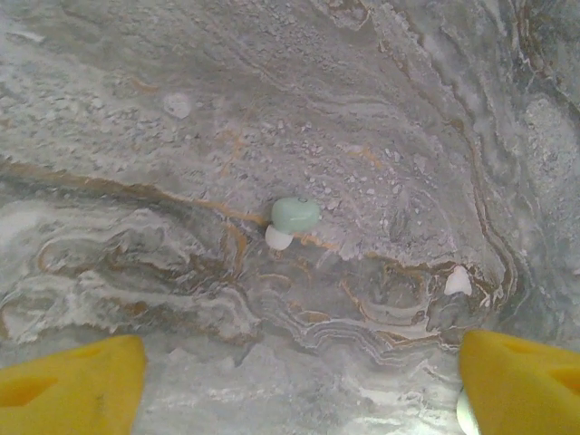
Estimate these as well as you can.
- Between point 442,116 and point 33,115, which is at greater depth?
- Point 442,116
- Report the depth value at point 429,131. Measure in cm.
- 19.3 centimetres
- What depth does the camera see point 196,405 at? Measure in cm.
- 15.7 centimetres
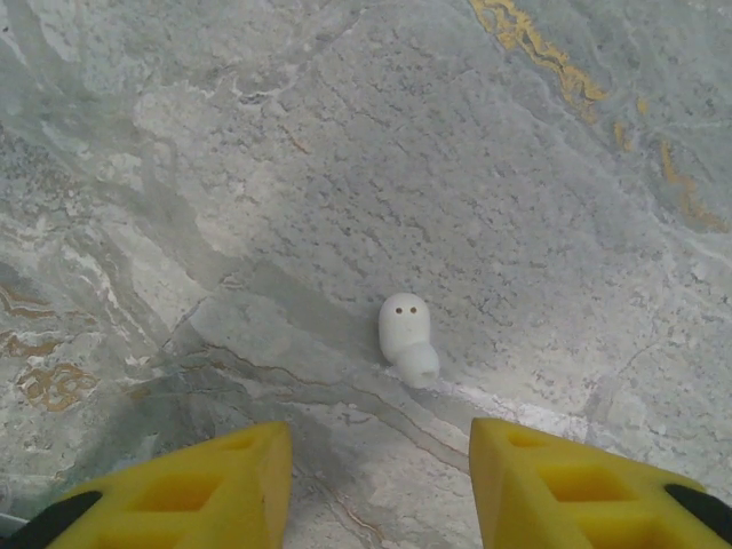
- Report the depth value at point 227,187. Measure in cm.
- 13.2 centimetres
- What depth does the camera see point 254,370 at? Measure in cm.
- 14.3 centimetres
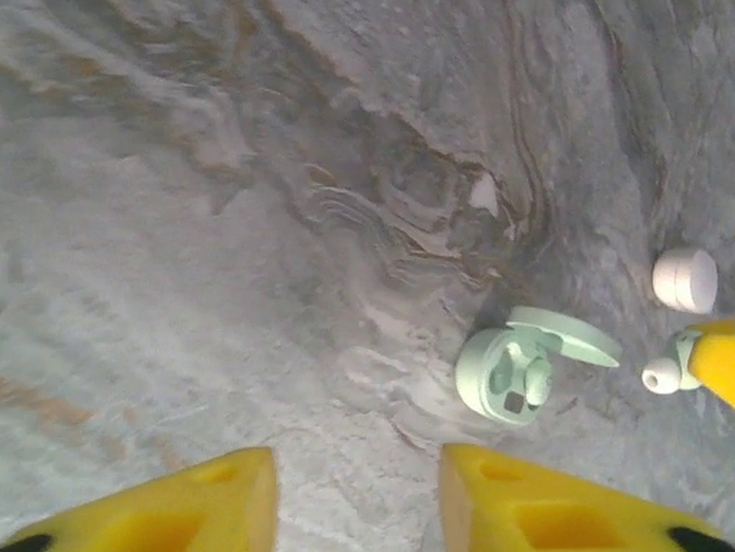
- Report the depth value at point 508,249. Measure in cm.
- 27.5 centimetres
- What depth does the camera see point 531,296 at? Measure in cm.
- 29.3 centimetres
